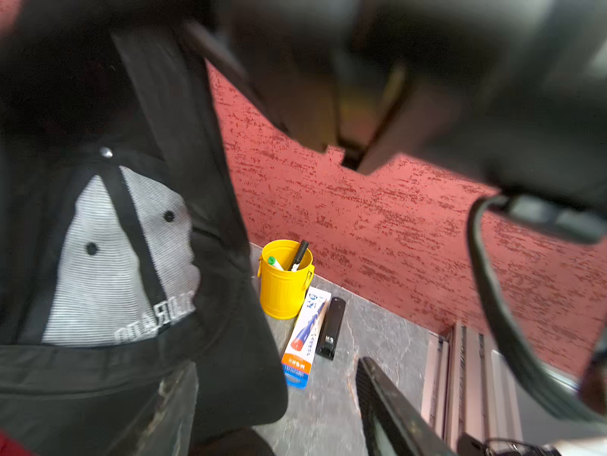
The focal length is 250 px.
Between the yellow bucket near (x=281, y=294) and the surface at (x=87, y=307), the one more in the foreground is the surface at (x=87, y=307).
Between the surface at (x=310, y=189) and the black baseball cap near (x=101, y=276), the one more in the foreground is the black baseball cap near (x=101, y=276).
Between the surface at (x=35, y=436) and the surface at (x=404, y=245), the one more in the foreground is the surface at (x=35, y=436).
Between the surface at (x=400, y=291) and the surface at (x=314, y=376), the one more in the foreground is the surface at (x=314, y=376).
The camera is separated from the surface at (x=414, y=174) by 49.3 cm.
In the real scene, the surface at (x=87, y=307) and the black baseball cap near (x=101, y=276) are separated by 2.3 cm, point to point.
Taking depth into account, the surface at (x=404, y=245) and the yellow bucket near (x=281, y=294) are 27.5 cm apart.
